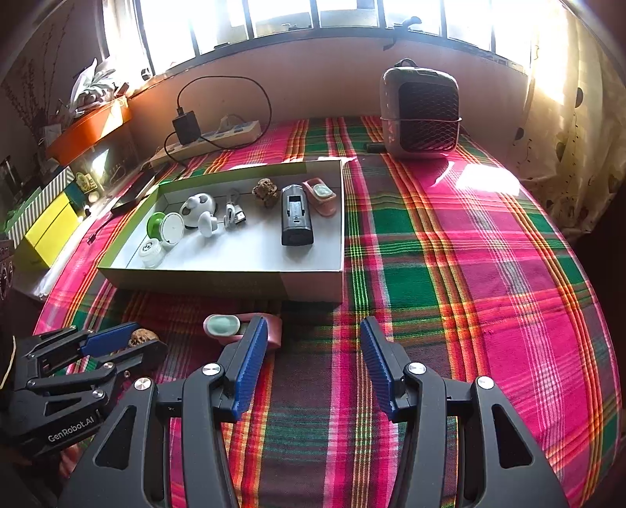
How far back from the lens is the spot at pixel 348,107 (metres)? Answer in JSON.
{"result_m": 0.448}
Can you tell if the spot at pixel 418,296 is closer to the camera than the spot at pixel 440,117? Answer in JSON.
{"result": true}
How big is the depth gap between the spot at pixel 132,247 and the spot at pixel 376,354 (metres)? Answer in JSON.
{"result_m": 0.134}
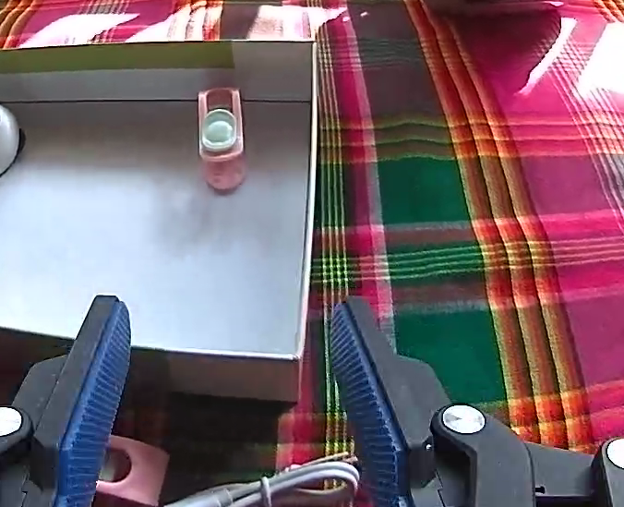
How far back from the lens is the spot at pixel 608,87 (metres)? Answer in JSON.
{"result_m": 0.274}
Can you tell if the spot at pixel 318,477 is closer to the camera than the spot at pixel 35,450? Answer in JSON.
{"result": false}
How big is the depth gap between the spot at pixel 397,191 and the spot at pixel 143,491 (metres)? Answer in JSON.
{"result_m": 0.085}
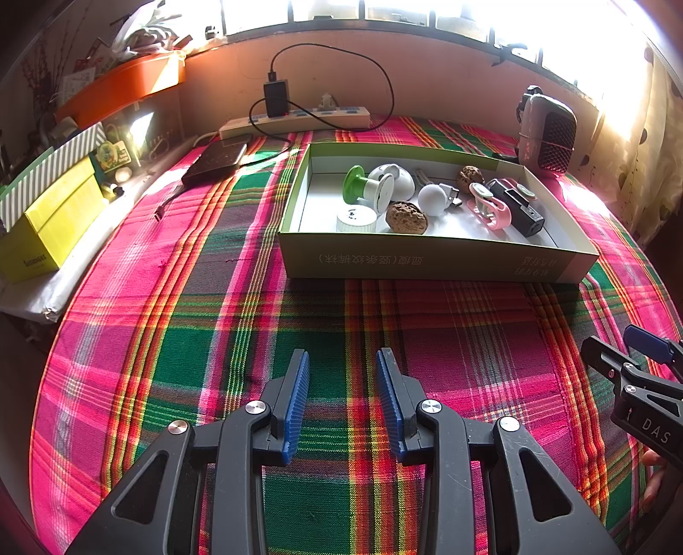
How far back from the lens is the spot at pixel 289,384 (metres)? Answer in JSON.
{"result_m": 0.089}
Can you tell if the spot at pixel 557,386 is closer to the camera than the spot at pixel 541,223? Answer in JSON.
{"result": true}
